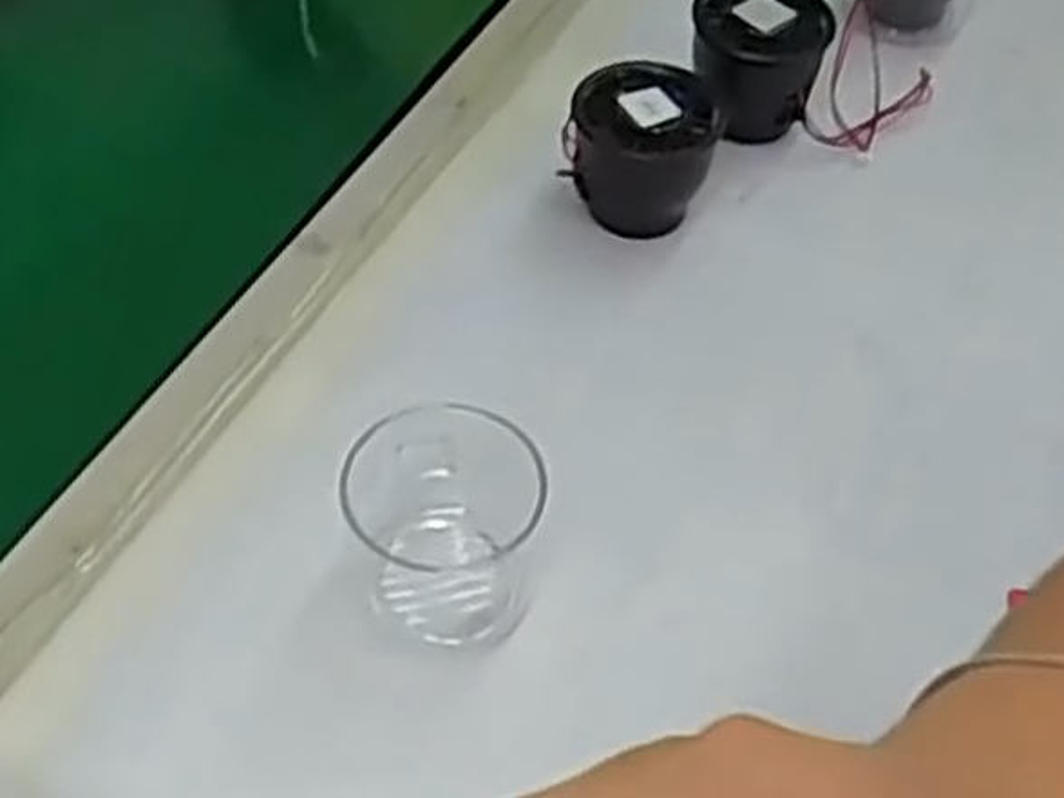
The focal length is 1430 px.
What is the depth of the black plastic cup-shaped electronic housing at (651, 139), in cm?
56.2
